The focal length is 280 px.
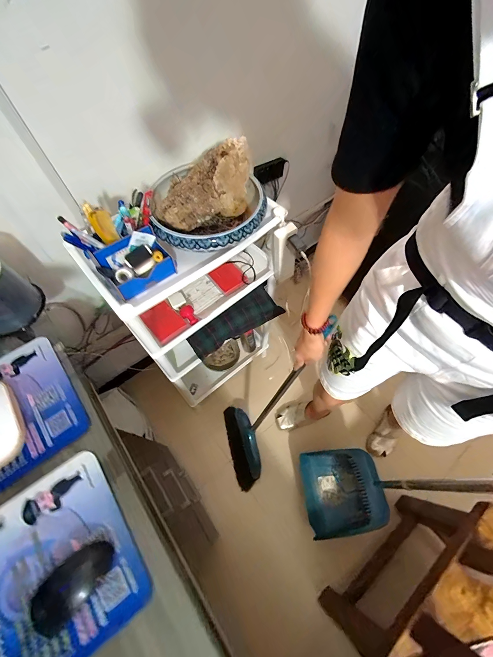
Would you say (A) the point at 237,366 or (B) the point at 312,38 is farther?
(A) the point at 237,366

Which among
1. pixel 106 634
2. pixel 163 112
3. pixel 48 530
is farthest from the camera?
pixel 163 112

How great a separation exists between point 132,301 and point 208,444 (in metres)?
0.848

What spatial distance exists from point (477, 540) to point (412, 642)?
0.252 metres

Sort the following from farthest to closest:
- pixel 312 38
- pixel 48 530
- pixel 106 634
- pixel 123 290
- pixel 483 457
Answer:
1. pixel 483 457
2. pixel 312 38
3. pixel 123 290
4. pixel 48 530
5. pixel 106 634

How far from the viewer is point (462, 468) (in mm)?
1092

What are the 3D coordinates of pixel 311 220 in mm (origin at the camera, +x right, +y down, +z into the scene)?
(334, -556, 1410)

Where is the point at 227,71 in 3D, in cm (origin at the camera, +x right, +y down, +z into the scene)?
(-5.4, -72.0, 77.1)

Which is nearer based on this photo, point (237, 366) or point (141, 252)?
point (141, 252)

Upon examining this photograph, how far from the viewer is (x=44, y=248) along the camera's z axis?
2.296 ft

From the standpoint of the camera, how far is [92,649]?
0.357m

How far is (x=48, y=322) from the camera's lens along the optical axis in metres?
0.831

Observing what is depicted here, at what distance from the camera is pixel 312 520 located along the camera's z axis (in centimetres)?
96.4

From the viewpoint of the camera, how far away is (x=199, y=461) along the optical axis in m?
1.148

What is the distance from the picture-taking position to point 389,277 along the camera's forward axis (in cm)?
44.8

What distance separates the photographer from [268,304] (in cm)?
90.6

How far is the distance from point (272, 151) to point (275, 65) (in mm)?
234

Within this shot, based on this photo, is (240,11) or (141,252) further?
(240,11)

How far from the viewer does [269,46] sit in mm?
814

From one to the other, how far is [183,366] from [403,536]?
0.935m

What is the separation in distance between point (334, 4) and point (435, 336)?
3.911ft

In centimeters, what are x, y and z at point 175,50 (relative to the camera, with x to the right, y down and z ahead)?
(-15.3, -60.0, 59.4)

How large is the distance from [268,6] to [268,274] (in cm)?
70.9
